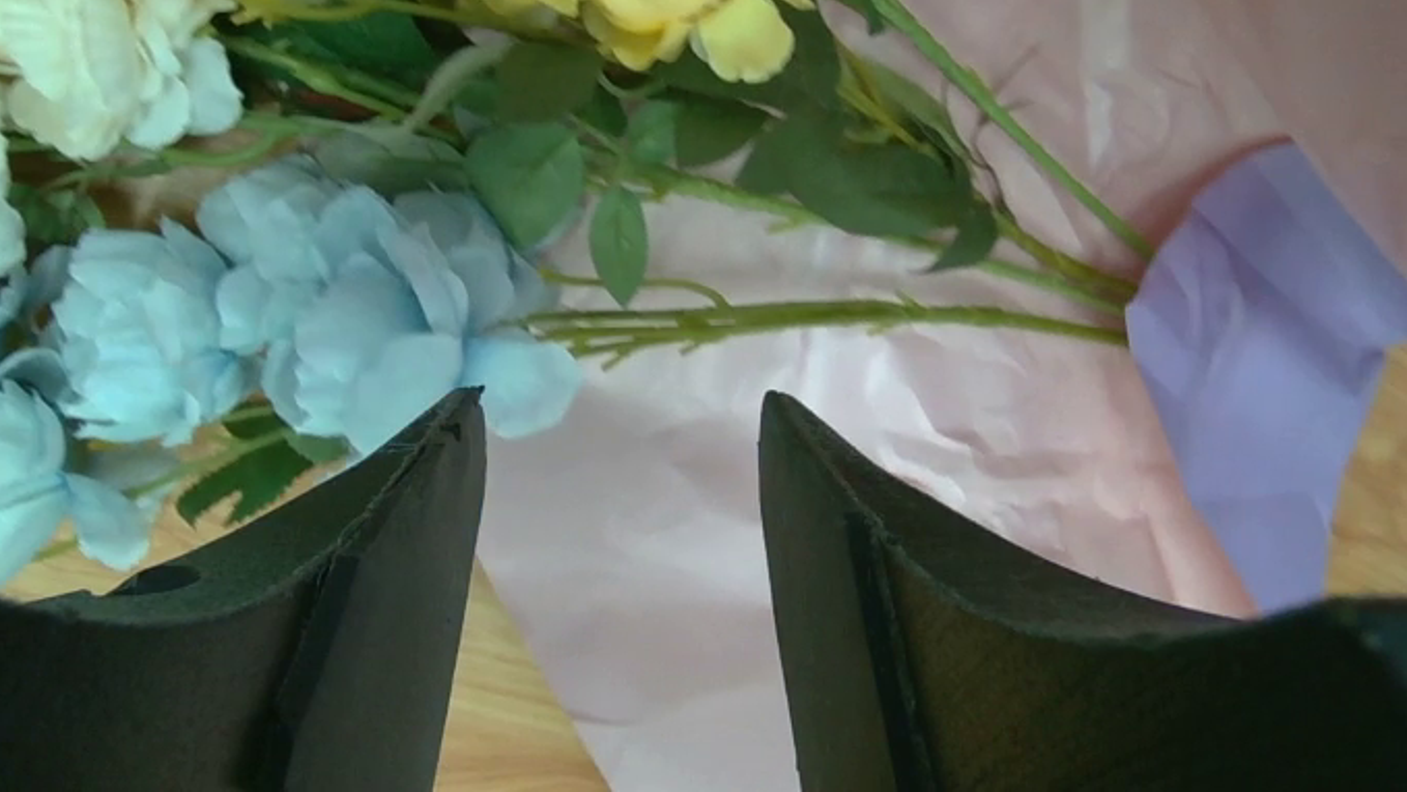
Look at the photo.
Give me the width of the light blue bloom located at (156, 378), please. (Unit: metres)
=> 0.04 metres
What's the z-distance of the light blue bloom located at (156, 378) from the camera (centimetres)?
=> 19 centimetres
